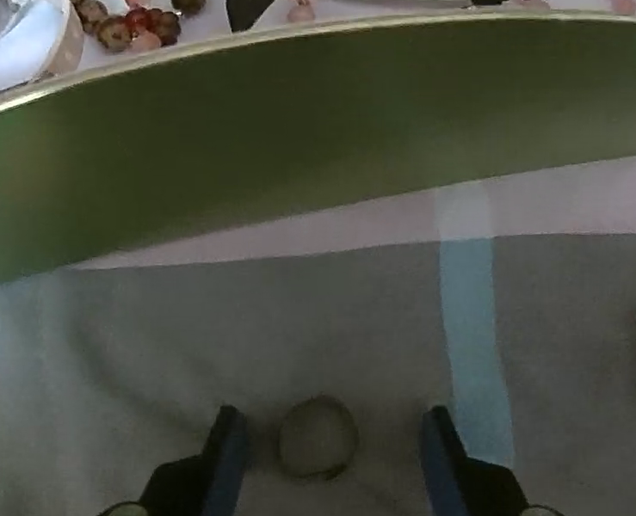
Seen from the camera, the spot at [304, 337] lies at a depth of 12.7 centimeters.
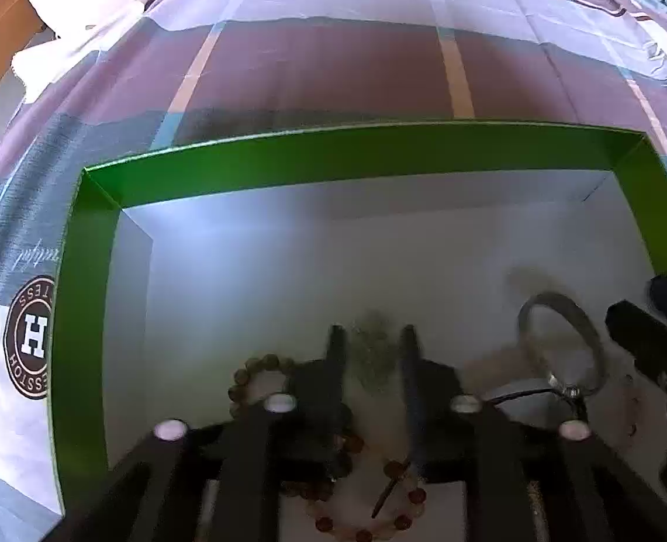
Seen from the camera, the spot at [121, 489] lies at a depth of 5.4 centimeters.
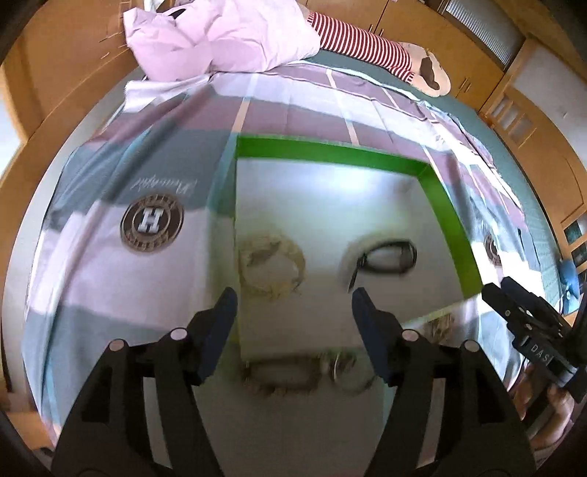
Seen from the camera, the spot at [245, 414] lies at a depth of 15.3 centimeters.
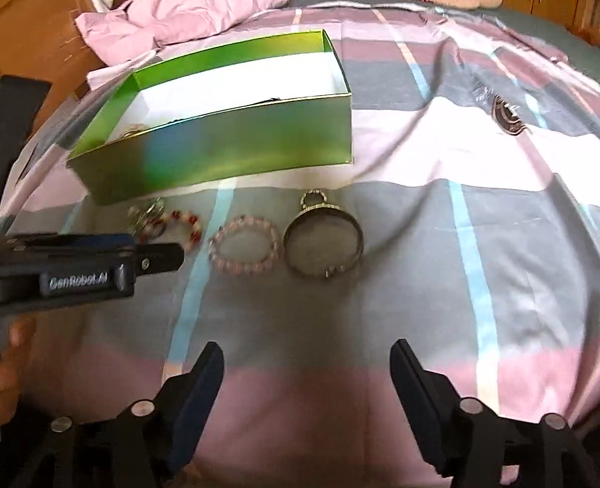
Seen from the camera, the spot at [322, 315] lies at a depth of 19.5 centimeters.
